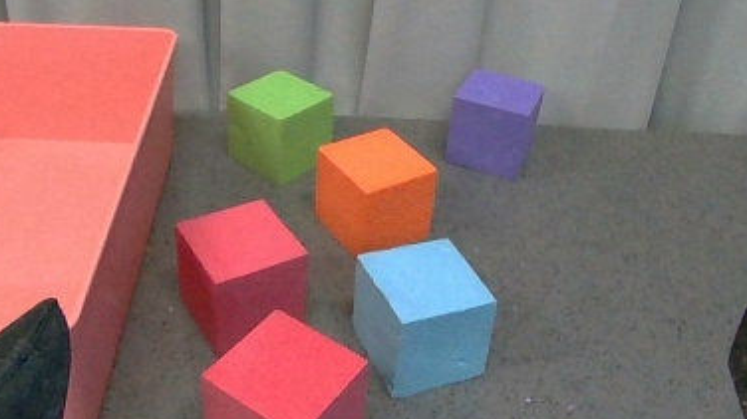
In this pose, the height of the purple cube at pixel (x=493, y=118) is 2.6 inches.
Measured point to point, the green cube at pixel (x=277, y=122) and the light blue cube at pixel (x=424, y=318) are 8.9 inches apart.
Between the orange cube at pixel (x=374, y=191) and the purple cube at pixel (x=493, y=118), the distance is 6.2 inches.
